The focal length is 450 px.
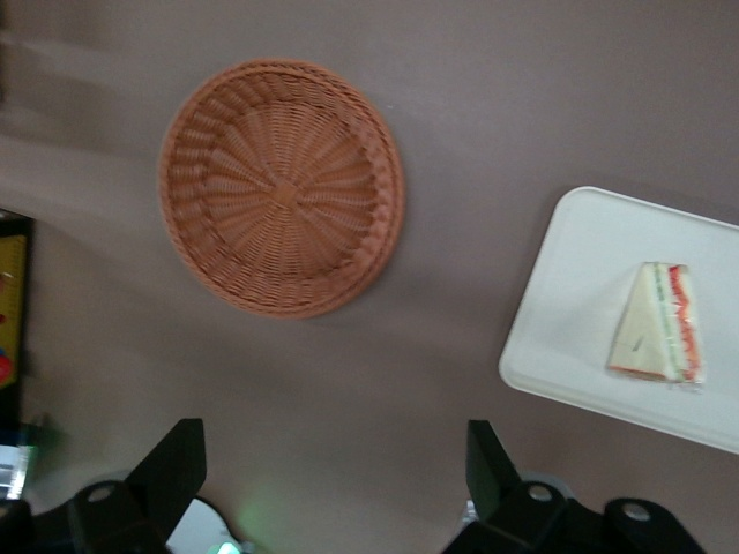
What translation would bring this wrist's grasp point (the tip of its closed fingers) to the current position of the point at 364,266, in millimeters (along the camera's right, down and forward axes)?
(2, -73, 372)

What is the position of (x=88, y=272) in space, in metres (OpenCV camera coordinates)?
(-0.401, -0.014, 0.628)

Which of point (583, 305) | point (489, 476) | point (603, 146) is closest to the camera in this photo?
point (489, 476)

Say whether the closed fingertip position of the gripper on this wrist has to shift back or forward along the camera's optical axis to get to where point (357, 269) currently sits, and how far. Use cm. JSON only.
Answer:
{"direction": "forward", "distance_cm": 37.9}

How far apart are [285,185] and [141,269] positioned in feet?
0.80

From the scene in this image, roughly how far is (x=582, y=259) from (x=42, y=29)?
2.378ft

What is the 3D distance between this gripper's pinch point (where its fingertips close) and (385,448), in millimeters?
505

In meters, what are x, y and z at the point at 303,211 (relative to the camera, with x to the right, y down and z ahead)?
(-0.086, -0.088, 0.556)

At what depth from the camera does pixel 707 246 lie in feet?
1.70

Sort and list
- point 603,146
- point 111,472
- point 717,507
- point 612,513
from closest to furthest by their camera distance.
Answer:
point 612,513
point 603,146
point 717,507
point 111,472

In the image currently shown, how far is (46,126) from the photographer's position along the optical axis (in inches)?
23.06

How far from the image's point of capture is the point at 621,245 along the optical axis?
0.53m

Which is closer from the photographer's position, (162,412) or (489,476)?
(489,476)

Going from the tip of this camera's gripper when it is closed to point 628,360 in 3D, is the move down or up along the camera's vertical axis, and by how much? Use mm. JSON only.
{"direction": "down", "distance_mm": 43}

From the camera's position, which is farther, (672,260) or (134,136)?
(134,136)

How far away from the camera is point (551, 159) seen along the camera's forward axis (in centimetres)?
52.0

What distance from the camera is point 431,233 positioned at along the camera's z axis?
0.56 meters

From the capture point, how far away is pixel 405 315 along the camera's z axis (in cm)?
58.4

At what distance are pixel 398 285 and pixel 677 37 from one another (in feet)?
1.34

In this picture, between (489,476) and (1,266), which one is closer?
(489,476)

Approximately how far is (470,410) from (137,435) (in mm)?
501

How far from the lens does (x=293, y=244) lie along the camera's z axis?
567mm

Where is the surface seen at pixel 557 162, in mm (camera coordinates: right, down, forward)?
(215, -141, 520)

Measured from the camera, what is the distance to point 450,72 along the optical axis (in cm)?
51.1

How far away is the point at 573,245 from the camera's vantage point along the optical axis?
1.759 feet

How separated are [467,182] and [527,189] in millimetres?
71

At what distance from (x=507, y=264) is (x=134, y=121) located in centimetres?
50.6
